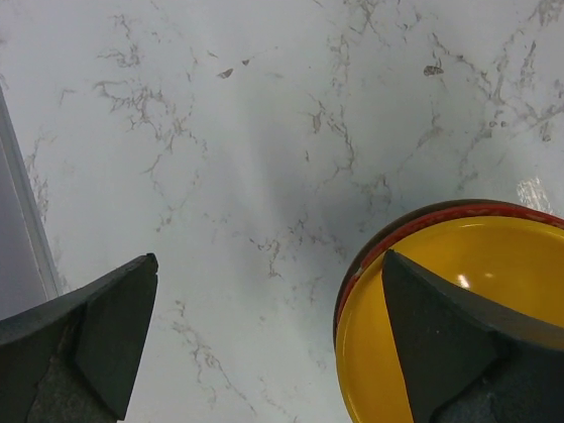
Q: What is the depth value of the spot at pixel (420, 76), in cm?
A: 23.2
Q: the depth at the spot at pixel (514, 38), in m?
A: 0.221
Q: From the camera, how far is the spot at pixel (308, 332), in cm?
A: 25.2
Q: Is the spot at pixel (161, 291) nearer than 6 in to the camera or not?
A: No.
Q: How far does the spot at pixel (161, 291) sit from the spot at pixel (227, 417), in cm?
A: 9.6
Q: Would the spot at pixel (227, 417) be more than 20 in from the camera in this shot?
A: No.
